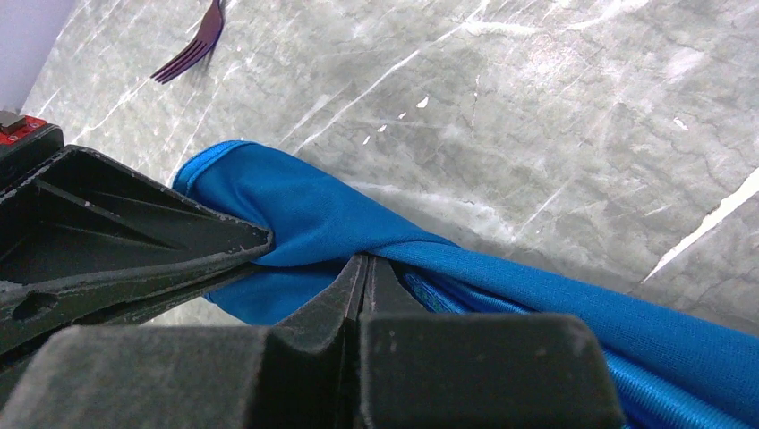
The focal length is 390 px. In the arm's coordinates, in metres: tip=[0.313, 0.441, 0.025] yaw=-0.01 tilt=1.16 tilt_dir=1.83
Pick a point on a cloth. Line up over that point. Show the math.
Cloth: pixel (304, 210)
Going straight down, the gripper lands at: (387, 263)
Gap right in the picture ≈ -0.025 m
Gap up in the picture ≈ 0.021 m
Picture right, in the arm's axes = (cos(yaw), sin(yaw)) = (cos(-0.01), sin(-0.01)) = (1.000, -0.010)
Picture up, in the arm's axes = (-sin(yaw), cos(yaw)) = (0.010, 1.000)
Move = gap right * picture right + gap up * picture up = -0.025 * (1.000, -0.010) + 0.021 * (0.010, 1.000) = (-0.025, 0.021) m
New position = tip + move = (0.313, 0.441) + (-0.025, 0.021) = (0.288, 0.462) m
Length of the move = sqrt((-0.025)^2 + 0.021^2) = 0.033 m
Lined up before the move (within 0.02 m)? 0.033 >= 0.02, so no
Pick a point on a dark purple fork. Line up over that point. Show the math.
Dark purple fork: pixel (192, 50)
Going straight down, the gripper lands at: (387, 263)
Gap right in the picture ≈ -0.140 m
Gap up in the picture ≈ 0.142 m
Picture right, in the arm's axes = (cos(yaw), sin(yaw)) = (cos(-0.01), sin(-0.01)) = (1.000, -0.010)
Picture up, in the arm's axes = (-sin(yaw), cos(yaw)) = (0.010, 1.000)
Move = gap right * picture right + gap up * picture up = -0.140 * (1.000, -0.010) + 0.142 * (0.010, 1.000) = (-0.139, 0.143) m
New position = tip + move = (0.313, 0.441) + (-0.139, 0.143) = (0.174, 0.584) m
Length of the move = sqrt((-0.139)^2 + 0.143^2) = 0.199 m
Lined up before the move (within 0.02 m)? 0.199 >= 0.02, so no
